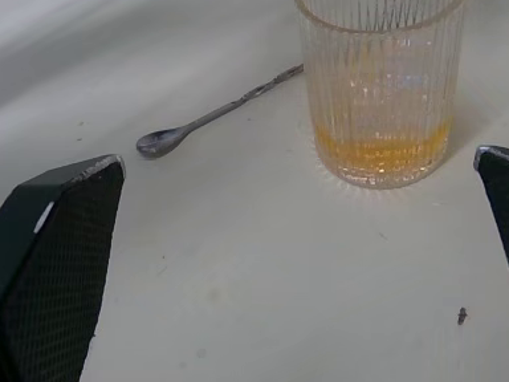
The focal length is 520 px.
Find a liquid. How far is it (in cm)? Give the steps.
Pixel: (367, 162)
Opposite edges: (321, 156), (443, 154)
Size in pixels = √((443 - 321)² + (156 - 154)²) = 122 px
True size ≈ 5.8 cm
Distance from the camera = focal length · true size / size in pixels = 520 · 5.8 / 122 = 24.7 cm
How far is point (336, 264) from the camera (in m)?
0.23
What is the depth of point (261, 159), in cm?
27.4
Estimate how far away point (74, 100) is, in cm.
33.2
